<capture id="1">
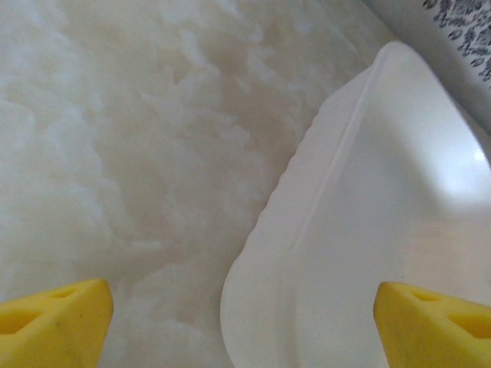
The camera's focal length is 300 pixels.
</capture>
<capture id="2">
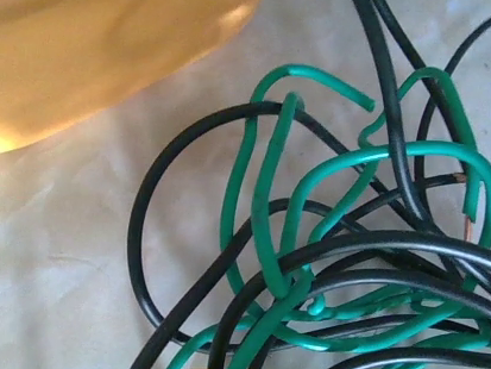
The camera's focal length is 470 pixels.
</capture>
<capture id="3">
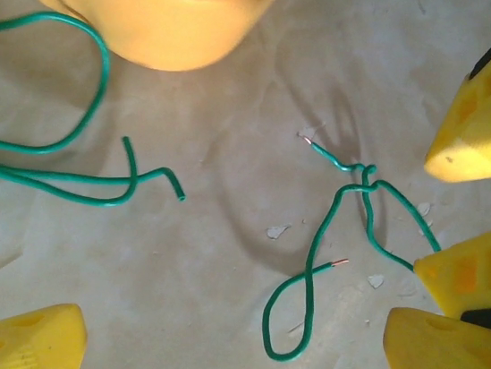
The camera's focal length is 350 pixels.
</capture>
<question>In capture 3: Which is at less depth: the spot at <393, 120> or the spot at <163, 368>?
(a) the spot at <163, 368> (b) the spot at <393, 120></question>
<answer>a</answer>
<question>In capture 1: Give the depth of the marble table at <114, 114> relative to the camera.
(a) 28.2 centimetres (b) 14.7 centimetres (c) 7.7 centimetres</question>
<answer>b</answer>
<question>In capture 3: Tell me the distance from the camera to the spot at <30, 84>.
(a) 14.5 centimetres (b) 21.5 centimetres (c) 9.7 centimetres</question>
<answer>a</answer>
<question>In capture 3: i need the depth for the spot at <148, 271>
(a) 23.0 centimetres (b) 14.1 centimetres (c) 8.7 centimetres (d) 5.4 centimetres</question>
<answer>b</answer>
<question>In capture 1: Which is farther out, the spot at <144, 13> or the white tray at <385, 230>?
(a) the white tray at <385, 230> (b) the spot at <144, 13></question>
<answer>a</answer>
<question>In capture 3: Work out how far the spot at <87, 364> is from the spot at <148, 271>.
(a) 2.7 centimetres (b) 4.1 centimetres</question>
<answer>b</answer>
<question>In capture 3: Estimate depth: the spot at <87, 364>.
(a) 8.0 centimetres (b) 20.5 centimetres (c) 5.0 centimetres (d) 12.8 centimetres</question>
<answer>d</answer>
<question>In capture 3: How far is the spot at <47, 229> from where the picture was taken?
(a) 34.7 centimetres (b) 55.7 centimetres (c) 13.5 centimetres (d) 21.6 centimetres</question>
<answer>c</answer>
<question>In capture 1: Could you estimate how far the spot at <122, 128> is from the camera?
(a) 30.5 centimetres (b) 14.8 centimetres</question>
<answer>b</answer>
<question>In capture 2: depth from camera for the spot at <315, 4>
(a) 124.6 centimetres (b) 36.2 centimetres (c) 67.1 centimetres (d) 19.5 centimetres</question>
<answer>d</answer>
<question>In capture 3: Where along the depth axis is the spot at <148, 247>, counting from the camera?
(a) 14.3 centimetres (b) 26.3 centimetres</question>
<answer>a</answer>
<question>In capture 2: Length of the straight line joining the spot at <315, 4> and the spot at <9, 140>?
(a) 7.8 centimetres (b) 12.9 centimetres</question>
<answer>b</answer>
